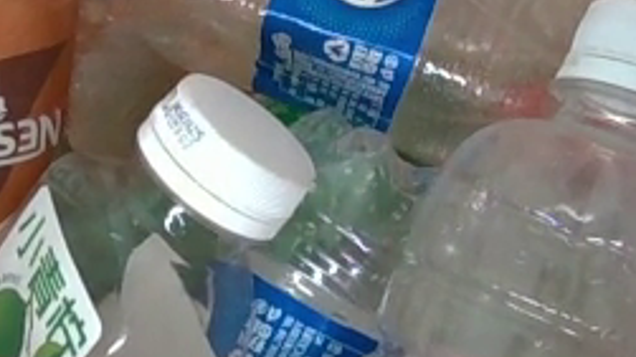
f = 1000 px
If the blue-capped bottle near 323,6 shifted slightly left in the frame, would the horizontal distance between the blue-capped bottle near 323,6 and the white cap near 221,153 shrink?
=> yes
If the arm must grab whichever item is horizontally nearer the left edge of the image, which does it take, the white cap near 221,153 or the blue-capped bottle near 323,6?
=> the white cap
